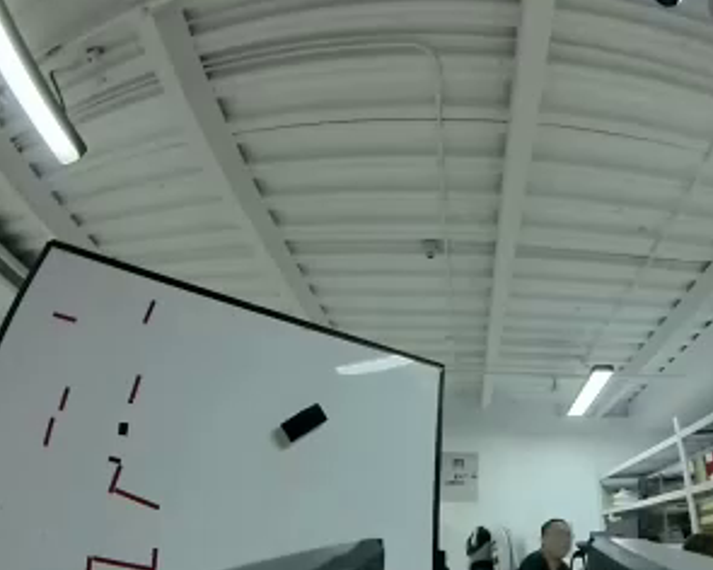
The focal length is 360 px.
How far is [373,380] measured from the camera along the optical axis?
3.453 ft

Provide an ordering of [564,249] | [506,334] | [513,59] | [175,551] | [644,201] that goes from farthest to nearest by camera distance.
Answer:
1. [506,334]
2. [564,249]
3. [644,201]
4. [513,59]
5. [175,551]

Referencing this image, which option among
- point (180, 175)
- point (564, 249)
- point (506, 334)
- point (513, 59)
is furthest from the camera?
point (506, 334)

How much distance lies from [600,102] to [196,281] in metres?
3.21

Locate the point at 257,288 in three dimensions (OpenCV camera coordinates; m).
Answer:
(-0.831, 0.019, 3.256)

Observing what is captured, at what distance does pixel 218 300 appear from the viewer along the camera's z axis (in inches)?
41.08

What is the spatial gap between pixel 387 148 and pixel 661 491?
4.38 m

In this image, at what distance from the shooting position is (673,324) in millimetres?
2282

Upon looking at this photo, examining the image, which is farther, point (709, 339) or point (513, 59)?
point (709, 339)

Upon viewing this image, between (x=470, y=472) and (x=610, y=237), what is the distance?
311.9 cm

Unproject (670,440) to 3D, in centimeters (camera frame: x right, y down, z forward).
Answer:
(233.7, 113.2, 189.4)

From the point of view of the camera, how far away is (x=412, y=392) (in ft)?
3.50

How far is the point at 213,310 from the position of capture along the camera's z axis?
1.02m

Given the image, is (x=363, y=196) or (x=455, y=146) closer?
(x=455, y=146)

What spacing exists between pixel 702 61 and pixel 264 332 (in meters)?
2.04

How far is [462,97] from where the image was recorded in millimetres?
1675

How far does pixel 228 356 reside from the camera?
0.97 meters

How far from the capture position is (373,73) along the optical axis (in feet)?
5.58

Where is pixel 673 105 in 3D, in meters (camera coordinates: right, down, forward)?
(1.383, -0.978, 1.286)

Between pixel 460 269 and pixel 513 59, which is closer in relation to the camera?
pixel 513 59

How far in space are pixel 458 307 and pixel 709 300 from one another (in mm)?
2063

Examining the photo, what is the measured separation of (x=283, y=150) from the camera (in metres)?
2.16

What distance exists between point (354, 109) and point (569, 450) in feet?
13.79
